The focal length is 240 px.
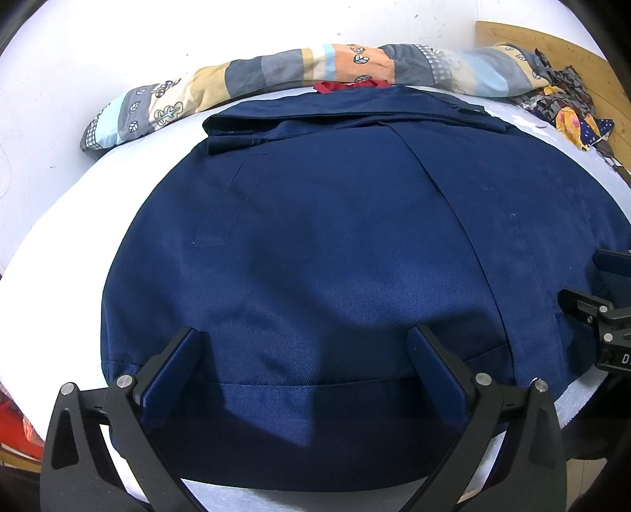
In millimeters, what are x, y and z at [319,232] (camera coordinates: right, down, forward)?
(9, -16, 152)

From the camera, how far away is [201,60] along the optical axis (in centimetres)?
77.9

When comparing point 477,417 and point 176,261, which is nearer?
point 477,417

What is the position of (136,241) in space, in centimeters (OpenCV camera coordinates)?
(-13.3, -1.3, 16.0)

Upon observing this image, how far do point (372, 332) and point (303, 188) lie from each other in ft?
0.396

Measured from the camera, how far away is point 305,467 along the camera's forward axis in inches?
2.68

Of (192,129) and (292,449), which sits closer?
(292,449)

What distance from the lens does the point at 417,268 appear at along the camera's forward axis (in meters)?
0.124

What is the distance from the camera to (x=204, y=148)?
0.866ft

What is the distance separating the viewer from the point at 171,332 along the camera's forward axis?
0.114 metres

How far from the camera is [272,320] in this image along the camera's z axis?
114 mm

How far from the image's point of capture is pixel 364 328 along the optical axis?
10.9 cm

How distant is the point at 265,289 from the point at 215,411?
67mm

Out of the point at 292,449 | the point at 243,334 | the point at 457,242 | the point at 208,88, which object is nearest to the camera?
the point at 292,449

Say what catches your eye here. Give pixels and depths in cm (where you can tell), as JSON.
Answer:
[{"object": "red collar", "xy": [347, 85]}, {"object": "red box", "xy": [15, 418]}, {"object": "wooden board", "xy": [583, 51]}, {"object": "white padded table", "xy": [47, 244]}, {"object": "large navy blue garment", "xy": [335, 244], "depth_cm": 14.4}, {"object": "crumpled patterned cloth", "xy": [572, 106]}]

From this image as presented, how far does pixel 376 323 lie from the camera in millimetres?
110

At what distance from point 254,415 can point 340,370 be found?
4.2 centimetres

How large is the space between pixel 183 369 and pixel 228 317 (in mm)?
38
